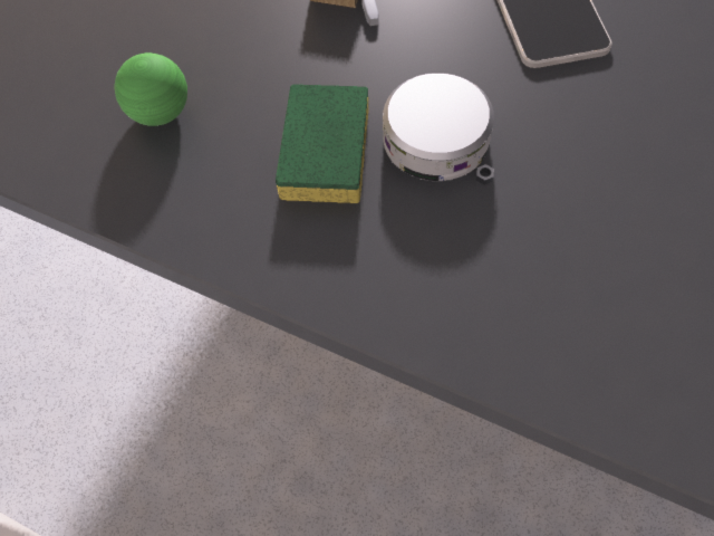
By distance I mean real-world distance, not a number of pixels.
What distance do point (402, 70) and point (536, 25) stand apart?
12.3cm

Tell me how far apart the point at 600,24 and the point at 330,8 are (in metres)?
0.24

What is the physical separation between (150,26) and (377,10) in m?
0.21

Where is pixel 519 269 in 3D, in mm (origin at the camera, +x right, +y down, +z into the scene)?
(118, 1, 524)

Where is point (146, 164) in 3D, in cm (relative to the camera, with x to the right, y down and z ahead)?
(-17.0, -8.3, 58.3)

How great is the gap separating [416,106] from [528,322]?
7.25 inches

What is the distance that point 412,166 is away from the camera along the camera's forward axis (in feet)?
1.81

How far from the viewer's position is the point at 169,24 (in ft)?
2.15

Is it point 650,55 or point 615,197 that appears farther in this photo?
point 650,55

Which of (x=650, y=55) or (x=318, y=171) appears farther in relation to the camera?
(x=650, y=55)

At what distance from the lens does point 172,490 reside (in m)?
1.07

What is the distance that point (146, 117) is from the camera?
570mm

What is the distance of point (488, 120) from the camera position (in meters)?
0.55

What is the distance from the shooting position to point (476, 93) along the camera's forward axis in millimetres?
558

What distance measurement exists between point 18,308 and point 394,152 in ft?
3.00

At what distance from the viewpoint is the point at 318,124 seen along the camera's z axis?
22.16 inches

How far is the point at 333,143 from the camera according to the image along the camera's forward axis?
55.4 centimetres

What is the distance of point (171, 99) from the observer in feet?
1.86

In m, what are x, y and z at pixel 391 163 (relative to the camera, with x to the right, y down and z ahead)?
(0.027, -0.083, 0.573)

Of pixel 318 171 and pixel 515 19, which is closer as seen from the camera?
pixel 318 171

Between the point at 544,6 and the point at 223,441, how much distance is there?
0.77 meters
